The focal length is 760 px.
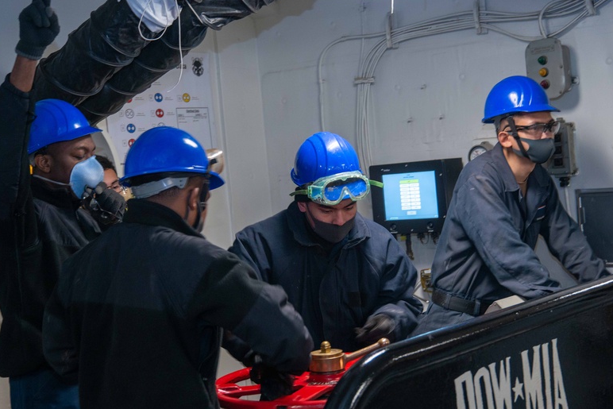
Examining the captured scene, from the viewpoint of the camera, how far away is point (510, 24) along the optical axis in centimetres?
425

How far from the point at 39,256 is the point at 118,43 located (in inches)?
43.6

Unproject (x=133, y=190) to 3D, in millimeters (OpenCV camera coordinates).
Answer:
(-463, -36, 2013)

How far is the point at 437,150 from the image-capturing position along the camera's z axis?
458cm

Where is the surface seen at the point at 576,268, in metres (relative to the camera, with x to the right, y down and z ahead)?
(1.21, 0.28, 3.42)

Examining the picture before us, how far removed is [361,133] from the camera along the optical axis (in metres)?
4.83

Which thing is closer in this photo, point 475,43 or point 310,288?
point 310,288

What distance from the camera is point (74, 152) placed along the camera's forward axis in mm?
2597

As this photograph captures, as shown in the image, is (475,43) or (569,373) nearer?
(569,373)

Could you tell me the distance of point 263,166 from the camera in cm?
516

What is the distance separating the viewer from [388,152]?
4781 millimetres

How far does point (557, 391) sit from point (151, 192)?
112 cm

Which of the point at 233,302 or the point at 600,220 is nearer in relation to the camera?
the point at 233,302

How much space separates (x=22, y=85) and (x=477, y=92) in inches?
111

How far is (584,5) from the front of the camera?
398cm

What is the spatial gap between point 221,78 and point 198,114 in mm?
312

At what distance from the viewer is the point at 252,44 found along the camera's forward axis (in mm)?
5100

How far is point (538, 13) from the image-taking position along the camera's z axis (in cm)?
412

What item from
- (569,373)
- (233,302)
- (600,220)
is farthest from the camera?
(600,220)

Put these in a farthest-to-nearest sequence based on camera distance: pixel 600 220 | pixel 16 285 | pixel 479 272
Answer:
pixel 600 220, pixel 479 272, pixel 16 285

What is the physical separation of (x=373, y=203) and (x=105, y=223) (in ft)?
7.74

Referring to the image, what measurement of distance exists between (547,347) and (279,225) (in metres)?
1.40

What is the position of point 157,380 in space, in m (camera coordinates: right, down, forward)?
(-0.35, 0.41, 1.76)
